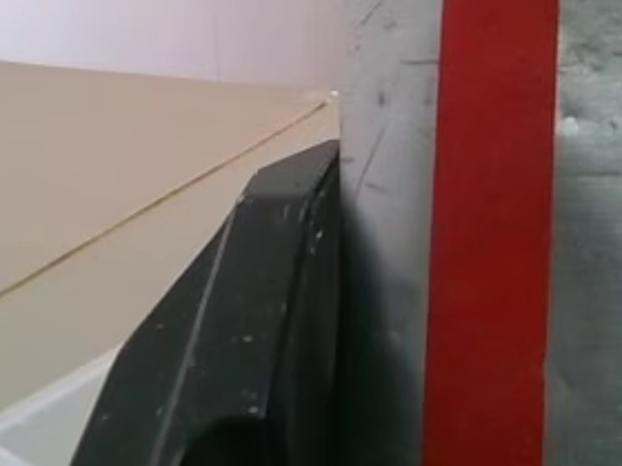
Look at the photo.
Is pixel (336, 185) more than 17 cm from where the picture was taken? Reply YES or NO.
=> NO.
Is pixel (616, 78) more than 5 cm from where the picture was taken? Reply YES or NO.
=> YES.
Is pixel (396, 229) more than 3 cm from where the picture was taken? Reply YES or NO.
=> YES.
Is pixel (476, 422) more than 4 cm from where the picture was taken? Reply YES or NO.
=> YES.
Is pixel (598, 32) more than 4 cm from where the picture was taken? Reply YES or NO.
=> YES.
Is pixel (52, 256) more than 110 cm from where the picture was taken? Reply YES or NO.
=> NO.
